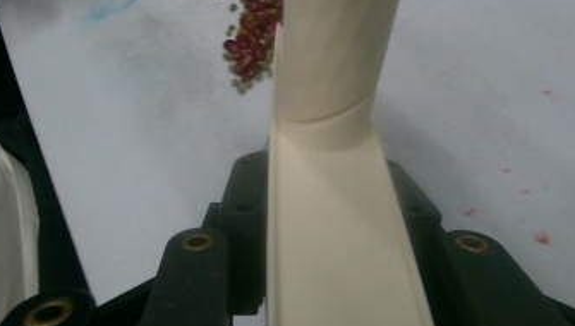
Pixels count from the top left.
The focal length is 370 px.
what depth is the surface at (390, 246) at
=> ~2.9 in
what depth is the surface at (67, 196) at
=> ~8.8 in
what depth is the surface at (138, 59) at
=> ~10.7 in
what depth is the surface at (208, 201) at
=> ~7.6 in
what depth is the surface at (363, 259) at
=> ~2.9 in
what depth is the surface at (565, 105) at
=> ~6.7 in
